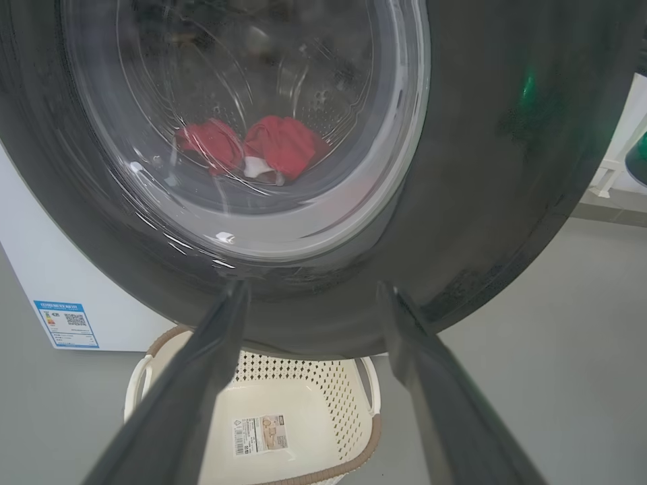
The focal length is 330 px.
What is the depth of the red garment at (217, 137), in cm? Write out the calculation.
Actual span ≈ 5.3 cm
Endpoints: (202, 156), (227, 126)
Span in the image = sqrt((227 - 202)^2 + (156 - 126)^2) = 39 px
Distance from the camera = focal length * actual span / span in the image = 330 * 5.3 / 39 = 44.8 cm
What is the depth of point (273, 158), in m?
0.461
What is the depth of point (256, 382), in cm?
58.6
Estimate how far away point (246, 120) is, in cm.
44.3
